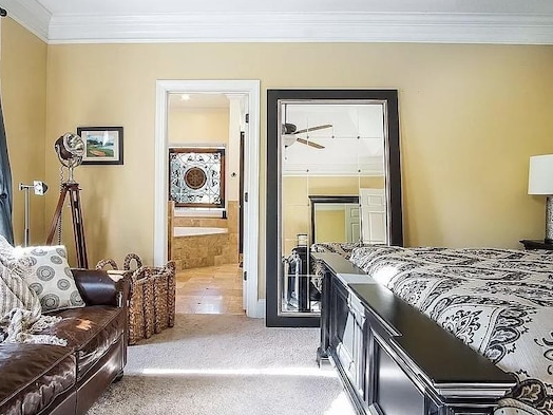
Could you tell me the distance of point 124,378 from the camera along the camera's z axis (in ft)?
8.35

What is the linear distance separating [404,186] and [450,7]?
1.50 m

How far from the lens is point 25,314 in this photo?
79.4 inches

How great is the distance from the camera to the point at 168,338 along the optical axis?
3.29 m

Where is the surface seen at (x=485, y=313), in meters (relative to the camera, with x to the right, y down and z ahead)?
(0.54, 0.27, 1.15)

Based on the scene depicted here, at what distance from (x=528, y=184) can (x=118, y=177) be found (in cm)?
356

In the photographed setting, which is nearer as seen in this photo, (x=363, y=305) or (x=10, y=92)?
(x=363, y=305)

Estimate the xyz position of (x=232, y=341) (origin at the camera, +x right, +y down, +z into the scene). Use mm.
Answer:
(-325, 990, 3233)

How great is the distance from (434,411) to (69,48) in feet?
13.1

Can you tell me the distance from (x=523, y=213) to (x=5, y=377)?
3.94m

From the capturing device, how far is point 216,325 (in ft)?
11.8

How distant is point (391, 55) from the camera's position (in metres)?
3.78

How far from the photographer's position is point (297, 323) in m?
3.67

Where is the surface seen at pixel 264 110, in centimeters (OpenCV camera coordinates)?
(-11, -85, 377)

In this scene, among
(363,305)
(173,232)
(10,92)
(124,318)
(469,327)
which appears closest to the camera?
(469,327)

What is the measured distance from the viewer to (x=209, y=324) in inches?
143

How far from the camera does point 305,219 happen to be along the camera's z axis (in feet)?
12.2

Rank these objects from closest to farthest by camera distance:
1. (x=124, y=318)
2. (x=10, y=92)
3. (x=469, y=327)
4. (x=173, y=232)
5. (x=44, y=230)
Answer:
(x=469, y=327) < (x=124, y=318) < (x=10, y=92) < (x=44, y=230) < (x=173, y=232)

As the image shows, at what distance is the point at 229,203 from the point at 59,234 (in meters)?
4.41

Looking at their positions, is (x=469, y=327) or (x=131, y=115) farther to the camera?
(x=131, y=115)

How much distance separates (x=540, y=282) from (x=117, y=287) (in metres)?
2.07

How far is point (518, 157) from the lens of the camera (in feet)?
12.6

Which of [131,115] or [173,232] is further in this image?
[173,232]
